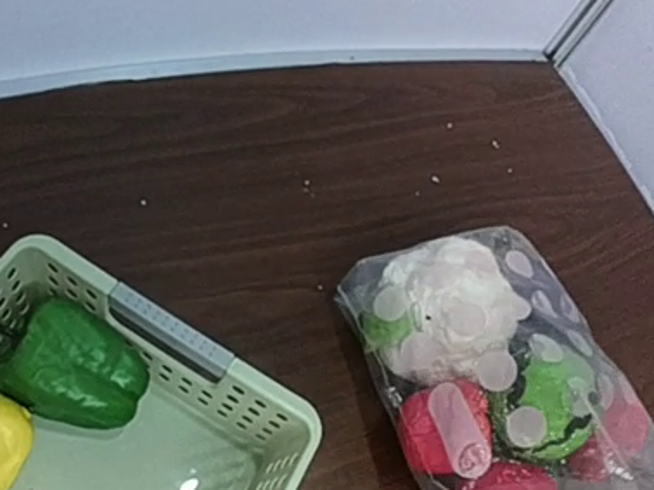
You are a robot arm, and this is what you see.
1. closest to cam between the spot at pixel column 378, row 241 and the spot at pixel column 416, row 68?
the spot at pixel column 378, row 241
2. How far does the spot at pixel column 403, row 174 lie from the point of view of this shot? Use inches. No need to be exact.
22 in
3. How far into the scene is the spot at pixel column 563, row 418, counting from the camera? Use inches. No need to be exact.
14 in
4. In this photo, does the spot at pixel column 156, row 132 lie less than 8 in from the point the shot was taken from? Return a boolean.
false
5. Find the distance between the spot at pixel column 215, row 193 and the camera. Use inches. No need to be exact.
18 in
